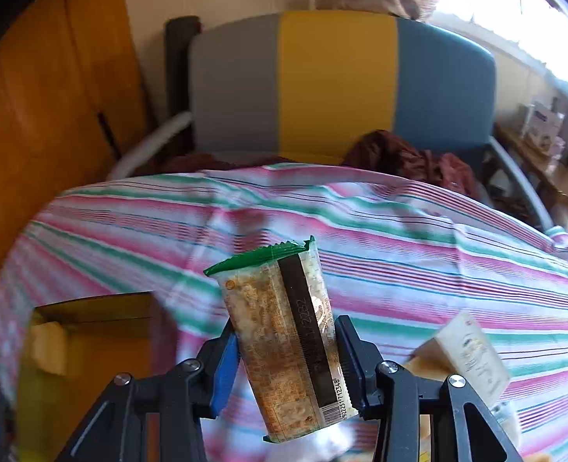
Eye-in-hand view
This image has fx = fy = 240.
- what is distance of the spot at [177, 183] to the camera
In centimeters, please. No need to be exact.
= 41
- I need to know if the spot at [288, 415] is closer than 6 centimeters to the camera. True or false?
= false
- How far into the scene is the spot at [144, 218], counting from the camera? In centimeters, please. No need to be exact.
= 36
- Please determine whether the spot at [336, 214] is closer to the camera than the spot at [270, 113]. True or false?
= true
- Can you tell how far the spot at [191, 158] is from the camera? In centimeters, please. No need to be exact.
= 72
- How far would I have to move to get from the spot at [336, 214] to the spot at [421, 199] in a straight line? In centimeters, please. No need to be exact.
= 14
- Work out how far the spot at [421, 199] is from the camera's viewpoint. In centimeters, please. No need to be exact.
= 32
